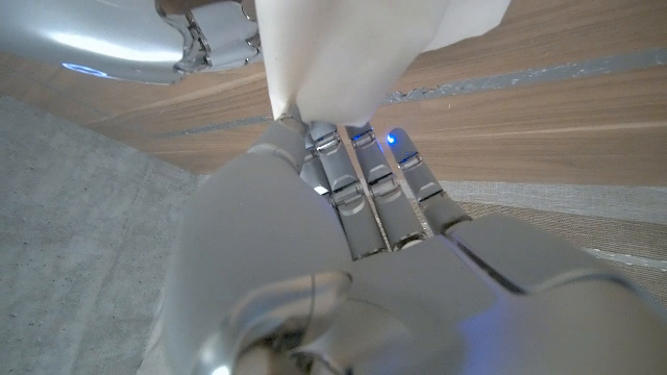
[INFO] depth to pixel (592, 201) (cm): 37.5
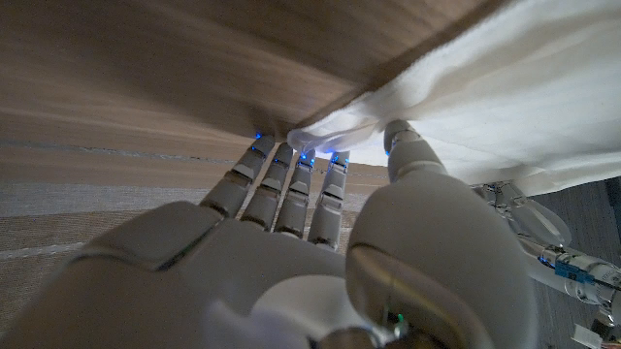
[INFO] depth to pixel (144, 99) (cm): 12.2
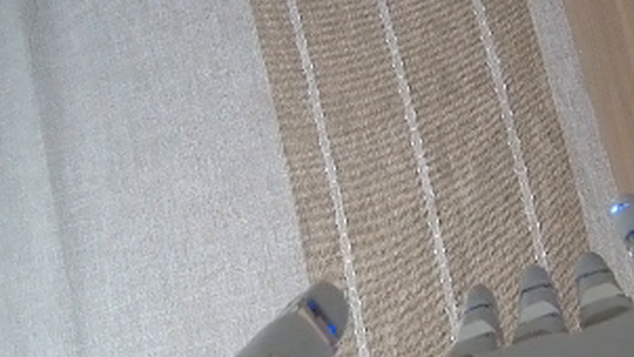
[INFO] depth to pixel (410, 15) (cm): 57.2
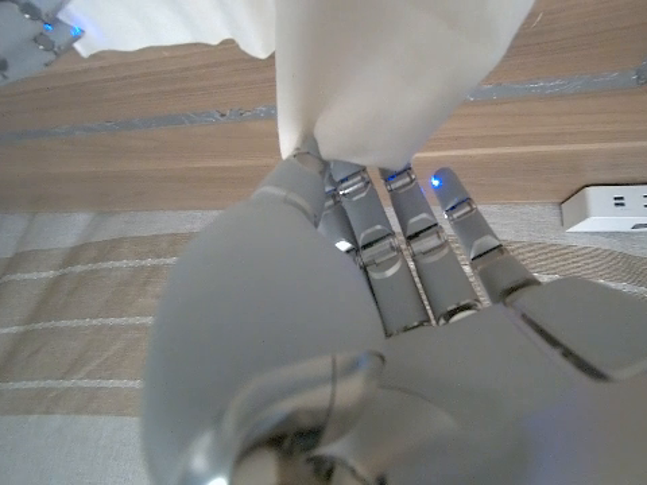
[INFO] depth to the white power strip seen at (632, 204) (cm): 37.7
